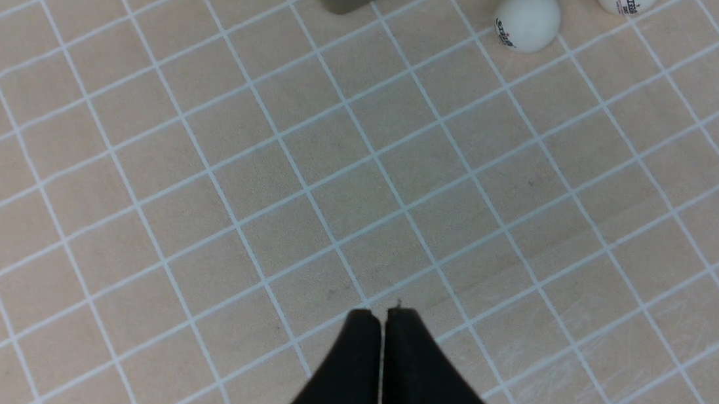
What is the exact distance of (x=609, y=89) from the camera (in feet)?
1.237

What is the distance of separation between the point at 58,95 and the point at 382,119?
206 mm

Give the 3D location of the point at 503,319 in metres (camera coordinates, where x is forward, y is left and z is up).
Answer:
(0.348, -0.085, -0.069)

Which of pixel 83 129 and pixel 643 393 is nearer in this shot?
pixel 643 393

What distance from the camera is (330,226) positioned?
1.184 ft

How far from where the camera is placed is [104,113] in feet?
1.242

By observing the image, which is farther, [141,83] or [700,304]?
[141,83]

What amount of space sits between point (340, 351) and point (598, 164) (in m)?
0.315

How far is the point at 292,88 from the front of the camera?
0.380 meters

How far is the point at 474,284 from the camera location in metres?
0.353

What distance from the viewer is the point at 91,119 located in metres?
0.378

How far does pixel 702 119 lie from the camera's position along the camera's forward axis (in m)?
0.372

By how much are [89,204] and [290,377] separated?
0.531 feet

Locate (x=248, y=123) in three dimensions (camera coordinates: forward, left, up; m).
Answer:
(0.376, 0.070, 0.050)

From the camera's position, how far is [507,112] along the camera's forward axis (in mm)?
375

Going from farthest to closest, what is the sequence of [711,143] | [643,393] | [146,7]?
1. [146,7]
2. [711,143]
3. [643,393]

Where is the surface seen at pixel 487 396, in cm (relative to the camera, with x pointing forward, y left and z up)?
(33.9, -7.4, -11.2)

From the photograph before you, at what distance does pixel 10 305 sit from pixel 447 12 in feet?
1.064

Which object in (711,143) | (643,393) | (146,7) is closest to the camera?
(643,393)

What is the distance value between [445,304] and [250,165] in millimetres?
147

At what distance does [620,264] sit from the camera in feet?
1.161

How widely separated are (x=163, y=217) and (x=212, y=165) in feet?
0.142

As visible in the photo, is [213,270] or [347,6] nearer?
[213,270]
